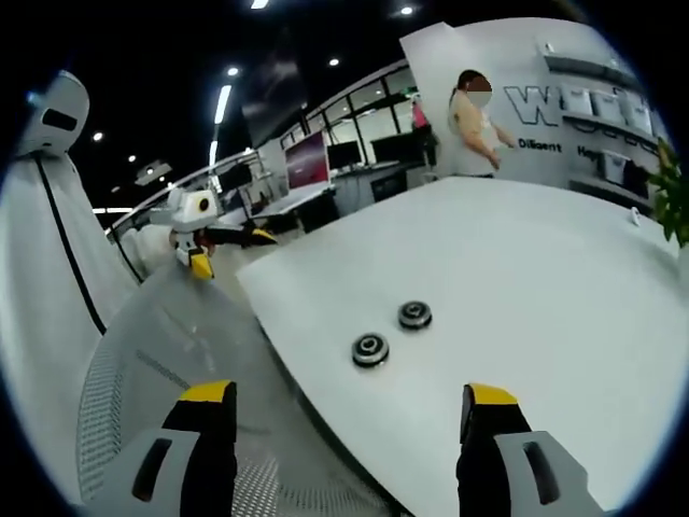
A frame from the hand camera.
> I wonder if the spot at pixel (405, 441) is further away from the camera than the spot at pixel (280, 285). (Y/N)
N
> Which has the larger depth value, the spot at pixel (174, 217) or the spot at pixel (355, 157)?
The spot at pixel (355, 157)
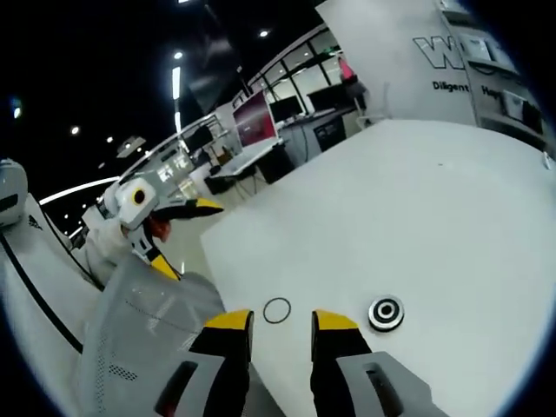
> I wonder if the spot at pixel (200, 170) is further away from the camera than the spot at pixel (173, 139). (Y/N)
N
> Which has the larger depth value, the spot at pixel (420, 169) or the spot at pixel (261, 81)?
The spot at pixel (261, 81)
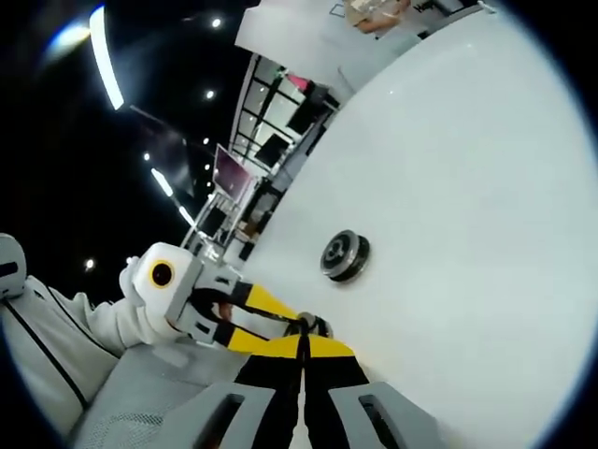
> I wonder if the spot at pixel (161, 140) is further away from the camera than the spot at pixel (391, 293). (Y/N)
Y
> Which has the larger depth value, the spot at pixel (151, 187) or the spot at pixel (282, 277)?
The spot at pixel (151, 187)
